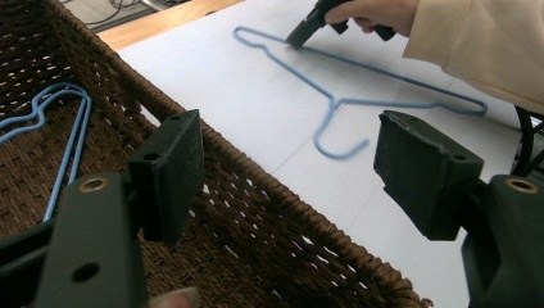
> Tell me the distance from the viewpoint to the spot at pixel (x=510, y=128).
Maybe 37.2 centimetres.
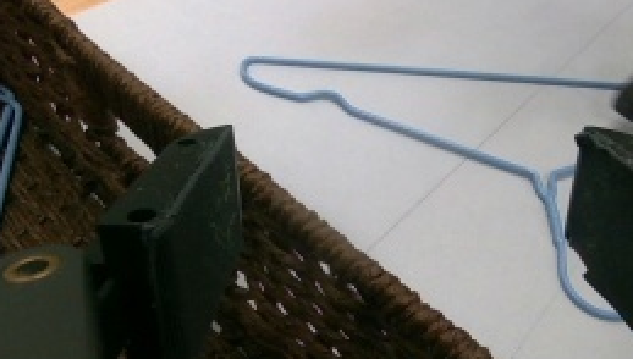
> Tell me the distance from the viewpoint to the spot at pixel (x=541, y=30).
Maybe 43.8 centimetres.
